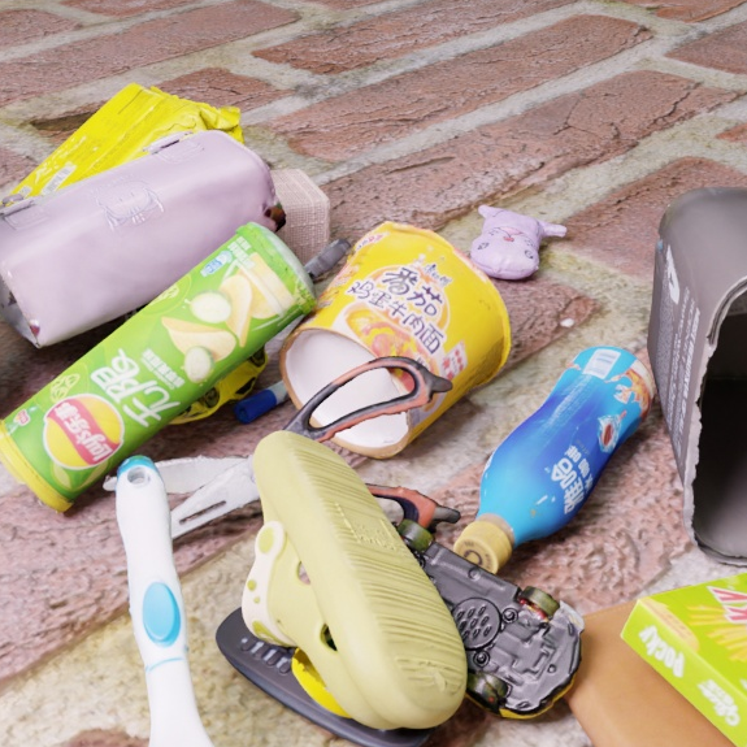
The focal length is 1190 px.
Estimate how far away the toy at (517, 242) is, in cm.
105.5
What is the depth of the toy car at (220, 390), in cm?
85.8
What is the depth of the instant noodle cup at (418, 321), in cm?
82.3
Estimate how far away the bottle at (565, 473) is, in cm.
76.3
